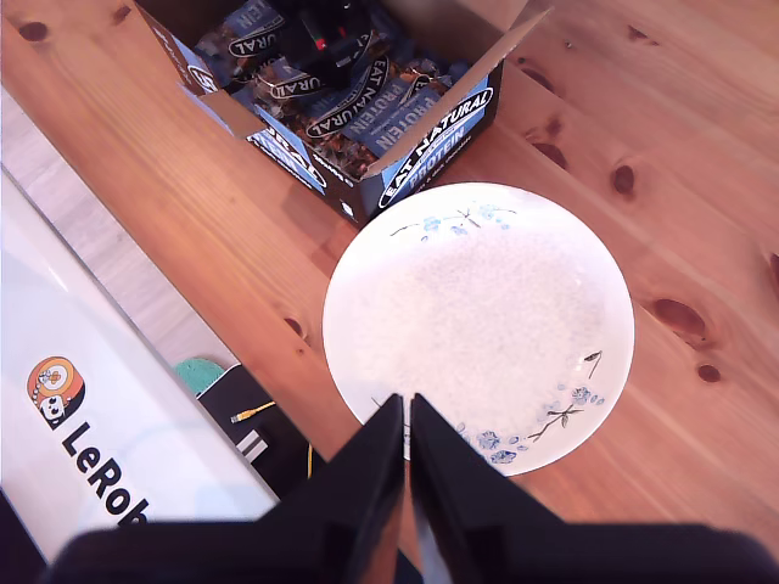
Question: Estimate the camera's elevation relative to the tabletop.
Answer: 37.3 cm.

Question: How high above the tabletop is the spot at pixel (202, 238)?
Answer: 0.0 cm.

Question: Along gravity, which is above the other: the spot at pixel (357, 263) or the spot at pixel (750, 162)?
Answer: The spot at pixel (357, 263).

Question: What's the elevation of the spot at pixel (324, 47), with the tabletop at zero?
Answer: 9.6 cm.

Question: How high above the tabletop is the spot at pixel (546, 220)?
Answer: 2.9 cm.

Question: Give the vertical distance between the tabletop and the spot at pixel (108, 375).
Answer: 1.5 cm.

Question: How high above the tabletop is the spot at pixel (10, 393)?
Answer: 1.6 cm.

